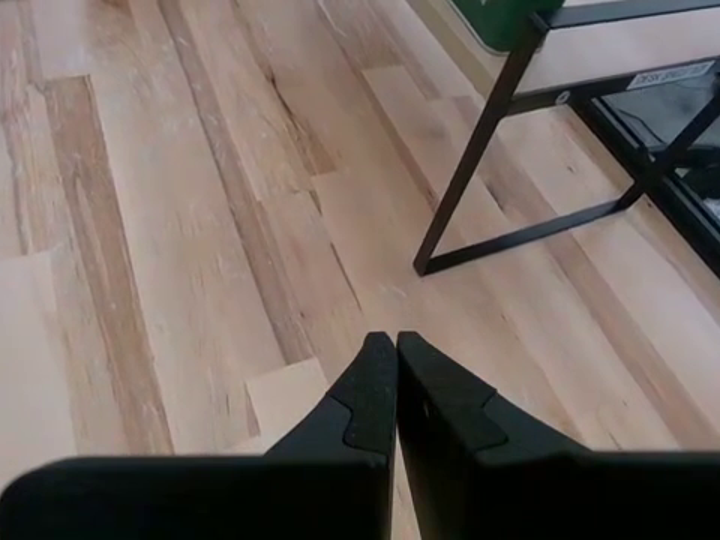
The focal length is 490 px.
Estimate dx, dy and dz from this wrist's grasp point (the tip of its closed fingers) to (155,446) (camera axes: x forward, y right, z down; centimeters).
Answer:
(13.9, -11.4, 7.2)

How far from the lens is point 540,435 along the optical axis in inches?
2.46

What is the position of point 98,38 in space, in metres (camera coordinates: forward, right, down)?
(0.403, -0.220, -0.194)

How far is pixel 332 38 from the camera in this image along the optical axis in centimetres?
45.9

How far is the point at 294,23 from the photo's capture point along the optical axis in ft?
1.51

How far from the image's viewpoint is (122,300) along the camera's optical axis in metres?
0.29

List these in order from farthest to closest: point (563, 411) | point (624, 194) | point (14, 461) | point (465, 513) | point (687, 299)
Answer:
1. point (624, 194)
2. point (687, 299)
3. point (563, 411)
4. point (14, 461)
5. point (465, 513)

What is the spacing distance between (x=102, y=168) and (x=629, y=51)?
1.075ft

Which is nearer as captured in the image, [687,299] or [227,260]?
[227,260]

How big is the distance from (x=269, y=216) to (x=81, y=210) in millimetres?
121

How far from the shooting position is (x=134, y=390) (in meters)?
0.26

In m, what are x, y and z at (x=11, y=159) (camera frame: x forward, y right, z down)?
(0.325, -0.237, -0.075)

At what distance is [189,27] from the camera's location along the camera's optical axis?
1.414ft

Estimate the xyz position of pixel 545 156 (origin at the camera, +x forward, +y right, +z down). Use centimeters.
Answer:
(42.1, 15.9, -9.7)

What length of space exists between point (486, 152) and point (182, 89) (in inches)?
9.99

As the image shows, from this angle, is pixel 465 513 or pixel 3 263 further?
pixel 3 263

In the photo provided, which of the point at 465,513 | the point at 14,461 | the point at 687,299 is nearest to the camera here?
the point at 465,513

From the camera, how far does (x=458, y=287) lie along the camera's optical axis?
0.33m

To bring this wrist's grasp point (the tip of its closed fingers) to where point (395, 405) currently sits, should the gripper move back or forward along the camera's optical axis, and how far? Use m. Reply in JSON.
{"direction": "back", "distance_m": 0.036}

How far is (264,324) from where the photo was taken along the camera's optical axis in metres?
0.29

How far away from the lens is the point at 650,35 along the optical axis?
0.26 meters

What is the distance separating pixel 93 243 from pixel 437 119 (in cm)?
28.6

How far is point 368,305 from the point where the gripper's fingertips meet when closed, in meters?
0.20

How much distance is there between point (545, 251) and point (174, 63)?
13.14 inches

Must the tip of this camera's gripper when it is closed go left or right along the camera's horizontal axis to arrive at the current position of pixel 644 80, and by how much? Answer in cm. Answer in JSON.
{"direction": "right", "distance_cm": 13.4}

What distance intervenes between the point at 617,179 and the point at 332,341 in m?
0.30
